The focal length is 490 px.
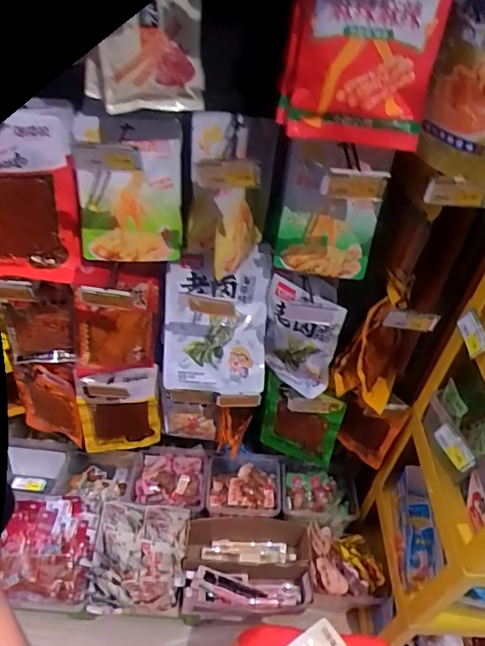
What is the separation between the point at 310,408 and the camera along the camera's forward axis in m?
1.03

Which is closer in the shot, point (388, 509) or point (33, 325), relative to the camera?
point (33, 325)

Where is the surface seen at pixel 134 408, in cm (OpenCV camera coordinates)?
(-25.2, 20.1, 115.4)

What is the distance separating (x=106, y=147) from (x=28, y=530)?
988 mm

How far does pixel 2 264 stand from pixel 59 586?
78.6cm

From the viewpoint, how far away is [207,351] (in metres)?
1.00

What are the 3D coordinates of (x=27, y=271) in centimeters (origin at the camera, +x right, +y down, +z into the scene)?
(-38.0, -9.1, 87.3)

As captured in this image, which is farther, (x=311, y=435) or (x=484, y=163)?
(x=311, y=435)

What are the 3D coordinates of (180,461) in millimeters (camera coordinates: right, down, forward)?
(-174, 389, 1393)

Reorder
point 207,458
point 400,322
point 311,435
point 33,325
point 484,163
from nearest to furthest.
point 484,163
point 400,322
point 33,325
point 311,435
point 207,458

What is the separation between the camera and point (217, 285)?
991mm

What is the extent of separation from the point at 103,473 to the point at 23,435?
251mm

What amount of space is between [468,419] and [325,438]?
336mm

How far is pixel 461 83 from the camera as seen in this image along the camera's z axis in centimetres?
64.4

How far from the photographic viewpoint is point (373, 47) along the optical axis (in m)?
0.61

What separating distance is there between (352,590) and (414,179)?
96.8 centimetres

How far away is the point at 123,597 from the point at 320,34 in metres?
1.17

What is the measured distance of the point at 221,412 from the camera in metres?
1.13

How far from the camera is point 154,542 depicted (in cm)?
118.1

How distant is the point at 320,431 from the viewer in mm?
1162

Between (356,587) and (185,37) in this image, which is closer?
(185,37)

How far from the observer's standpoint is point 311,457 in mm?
1218

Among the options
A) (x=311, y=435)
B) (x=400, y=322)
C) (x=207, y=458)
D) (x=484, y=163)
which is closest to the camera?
(x=484, y=163)
